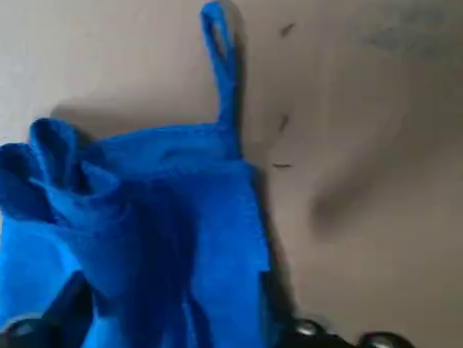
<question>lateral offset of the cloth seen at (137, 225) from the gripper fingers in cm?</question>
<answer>left: 1.6</answer>
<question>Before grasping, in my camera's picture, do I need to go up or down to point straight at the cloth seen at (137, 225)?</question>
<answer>up</answer>
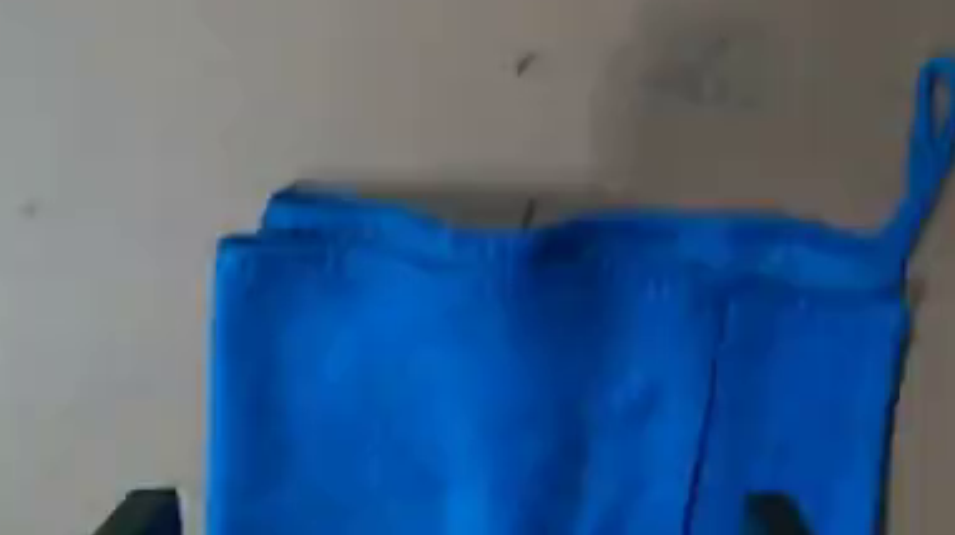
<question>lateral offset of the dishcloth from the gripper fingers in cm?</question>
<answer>right: 1.6</answer>
